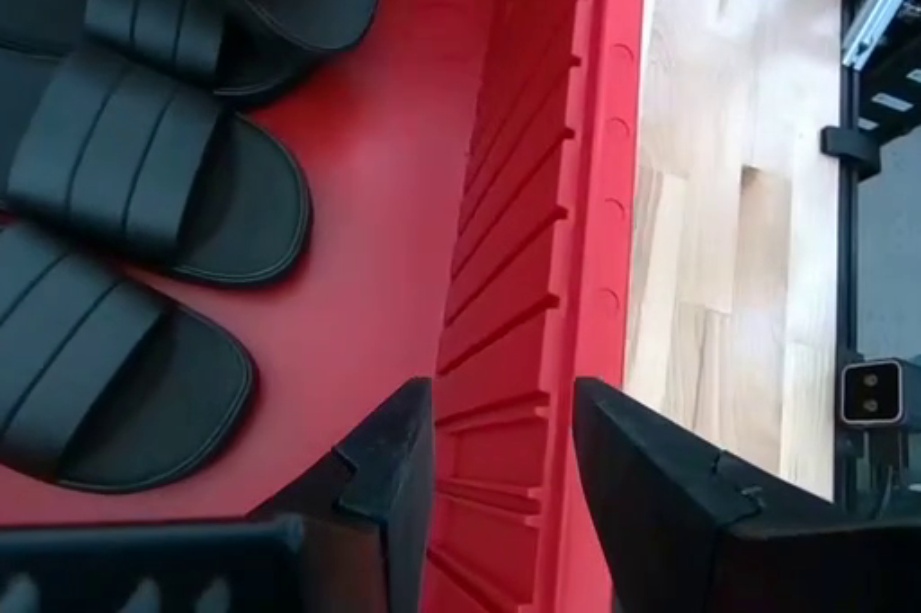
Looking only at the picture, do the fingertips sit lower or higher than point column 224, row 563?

higher

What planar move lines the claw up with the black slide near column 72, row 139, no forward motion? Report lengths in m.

left: 0.205; up: 0.030

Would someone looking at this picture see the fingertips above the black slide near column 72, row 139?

no

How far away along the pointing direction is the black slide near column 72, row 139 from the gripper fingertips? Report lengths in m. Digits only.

0.208

